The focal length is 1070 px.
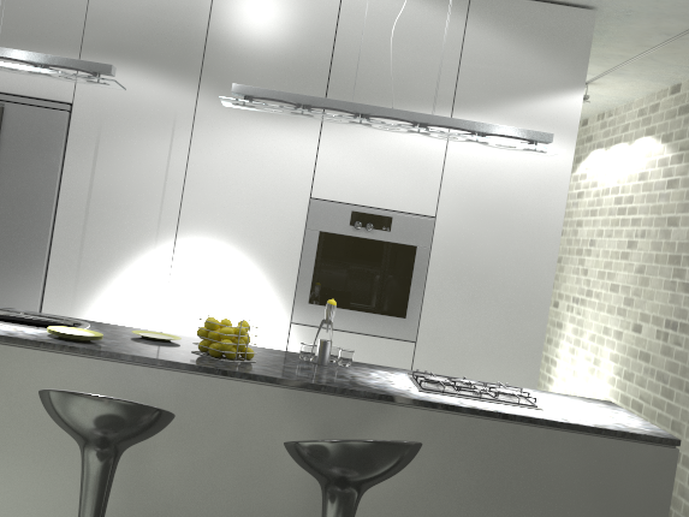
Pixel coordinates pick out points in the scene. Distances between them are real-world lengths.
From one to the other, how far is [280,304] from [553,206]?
5.25 ft

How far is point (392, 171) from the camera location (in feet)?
19.3

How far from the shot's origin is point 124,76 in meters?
5.81

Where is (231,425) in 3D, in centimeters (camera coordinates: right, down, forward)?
(-42, 62, 399)

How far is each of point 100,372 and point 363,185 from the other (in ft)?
7.64

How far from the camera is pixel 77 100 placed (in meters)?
5.80

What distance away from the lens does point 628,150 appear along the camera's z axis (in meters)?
8.72

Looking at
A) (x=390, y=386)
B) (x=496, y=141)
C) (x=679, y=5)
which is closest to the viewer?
(x=390, y=386)

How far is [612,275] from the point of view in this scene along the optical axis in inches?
339

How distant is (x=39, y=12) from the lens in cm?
578

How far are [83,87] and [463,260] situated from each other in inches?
90.6

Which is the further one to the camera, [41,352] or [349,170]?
[349,170]

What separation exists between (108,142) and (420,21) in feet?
6.03

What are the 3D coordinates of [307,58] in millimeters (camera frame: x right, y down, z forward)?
(-206, -1102, 5851)

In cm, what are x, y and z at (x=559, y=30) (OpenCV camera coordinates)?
(118, -125, 591)

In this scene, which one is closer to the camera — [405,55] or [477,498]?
[477,498]

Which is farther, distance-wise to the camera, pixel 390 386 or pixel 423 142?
pixel 423 142

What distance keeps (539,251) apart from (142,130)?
2289 millimetres

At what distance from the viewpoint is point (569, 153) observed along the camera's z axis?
19.5ft

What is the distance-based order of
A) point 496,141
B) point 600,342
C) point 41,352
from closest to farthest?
1. point 41,352
2. point 496,141
3. point 600,342

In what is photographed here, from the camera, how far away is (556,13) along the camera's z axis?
591cm

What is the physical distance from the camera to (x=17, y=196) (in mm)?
5762

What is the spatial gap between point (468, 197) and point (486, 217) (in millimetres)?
145
